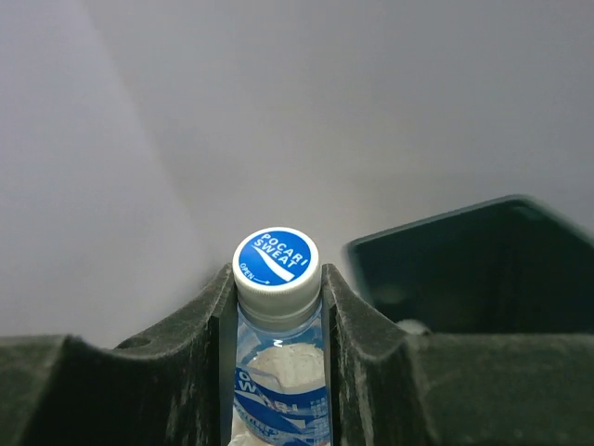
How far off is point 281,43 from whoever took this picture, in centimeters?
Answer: It's roughly 59.4 centimeters from the lens.
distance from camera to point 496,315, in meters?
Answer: Maybe 0.616 meters.
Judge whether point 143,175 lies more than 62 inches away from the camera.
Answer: No
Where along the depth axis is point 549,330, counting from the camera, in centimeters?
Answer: Looks like 52.6 centimeters.
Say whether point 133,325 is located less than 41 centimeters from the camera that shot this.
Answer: No
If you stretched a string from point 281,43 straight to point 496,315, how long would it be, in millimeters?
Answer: approx 582 millimeters
